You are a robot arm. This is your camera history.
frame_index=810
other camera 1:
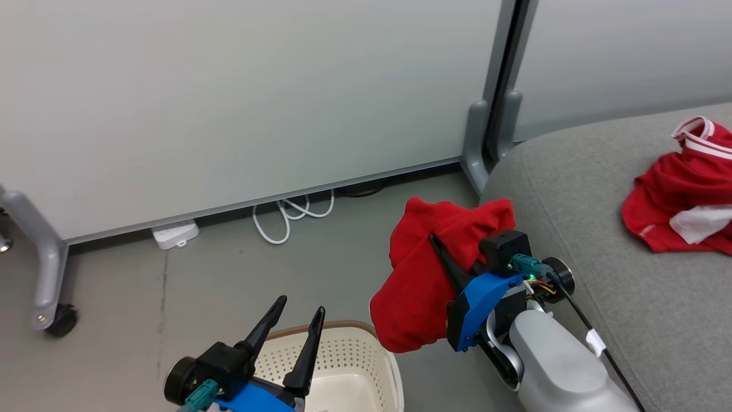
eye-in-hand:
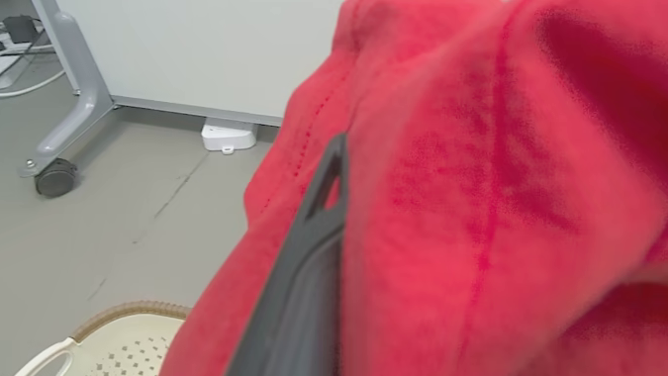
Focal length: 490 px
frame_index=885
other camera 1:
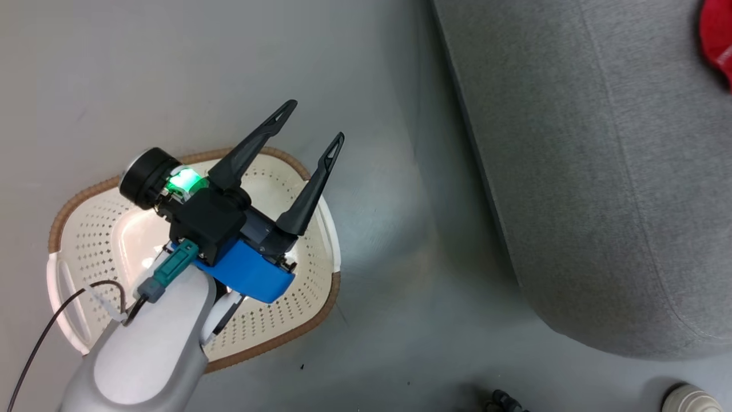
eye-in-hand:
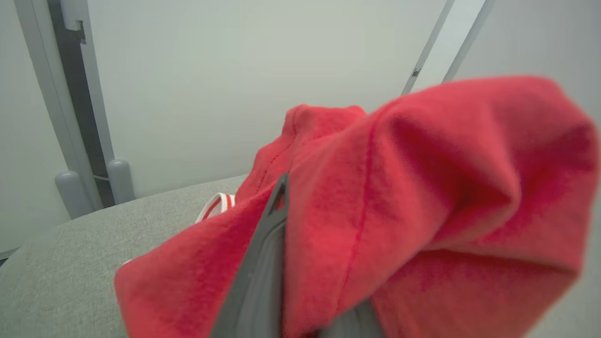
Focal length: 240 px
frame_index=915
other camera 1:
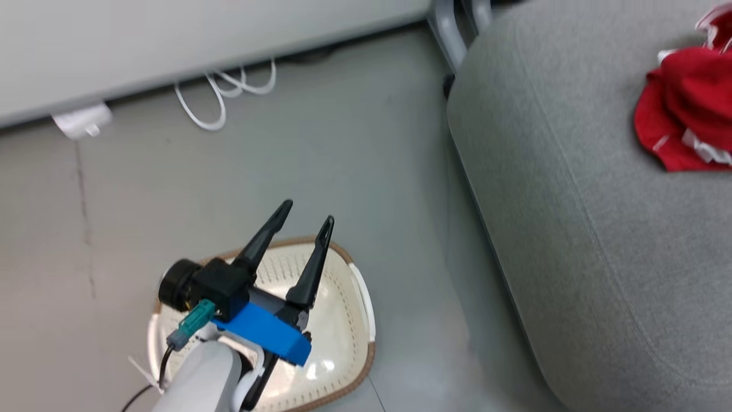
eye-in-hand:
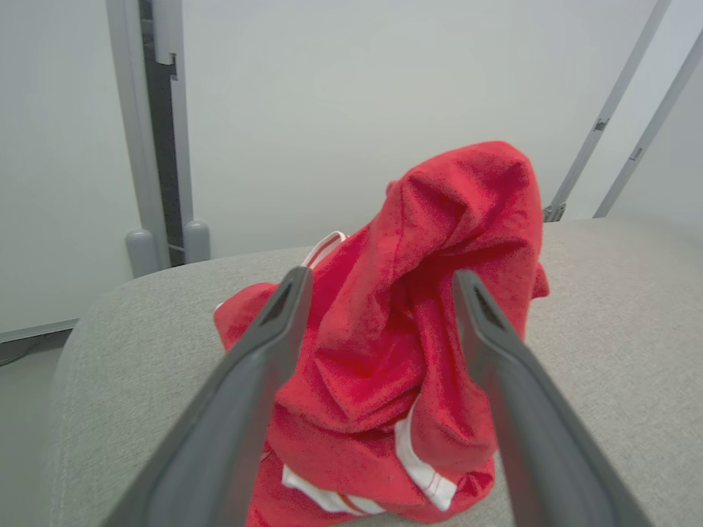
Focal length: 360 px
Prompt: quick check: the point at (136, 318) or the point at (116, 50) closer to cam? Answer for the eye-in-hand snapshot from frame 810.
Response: the point at (136, 318)

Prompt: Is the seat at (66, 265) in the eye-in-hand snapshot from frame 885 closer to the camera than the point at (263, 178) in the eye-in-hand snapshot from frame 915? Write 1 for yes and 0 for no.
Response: 1

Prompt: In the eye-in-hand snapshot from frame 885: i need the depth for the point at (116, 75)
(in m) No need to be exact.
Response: approximately 0.39 meters

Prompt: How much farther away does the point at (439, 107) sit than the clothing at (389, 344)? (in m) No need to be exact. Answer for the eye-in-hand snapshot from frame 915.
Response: approximately 0.52 meters

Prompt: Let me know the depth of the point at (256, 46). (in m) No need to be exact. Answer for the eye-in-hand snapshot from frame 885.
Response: approximately 0.51 meters

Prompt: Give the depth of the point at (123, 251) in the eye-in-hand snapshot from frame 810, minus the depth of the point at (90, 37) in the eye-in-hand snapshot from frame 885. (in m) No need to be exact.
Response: 0.40 meters

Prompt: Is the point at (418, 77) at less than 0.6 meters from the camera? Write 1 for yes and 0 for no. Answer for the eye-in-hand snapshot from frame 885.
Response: 0

